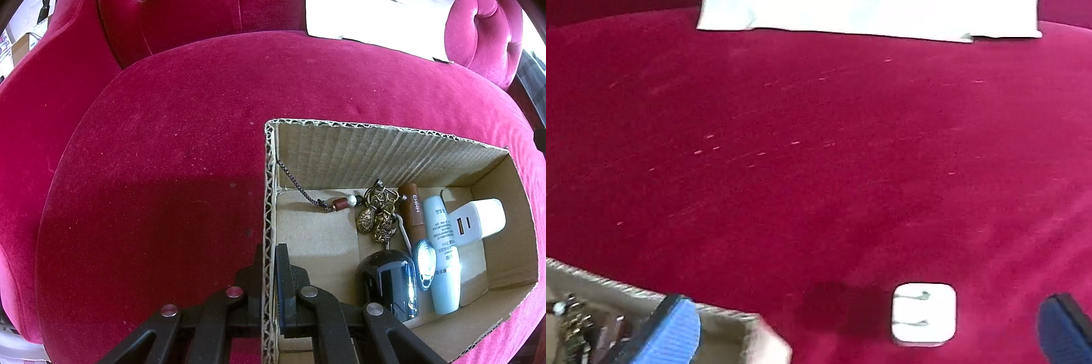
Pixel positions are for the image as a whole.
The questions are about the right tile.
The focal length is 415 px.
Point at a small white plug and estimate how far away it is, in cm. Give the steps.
Pixel: (923, 315)
Opposite edges: (890, 315), (956, 315)
Size in pixels = 956 − 890 = 66 px
Physical size ≈ 3.0 cm
Distance from the camera = focal length × physical size ÷ size in pixels = 415 × 3.0 ÷ 66 = 18.9 cm
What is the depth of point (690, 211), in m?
0.240
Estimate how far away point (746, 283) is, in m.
0.218
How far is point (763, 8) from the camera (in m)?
0.336
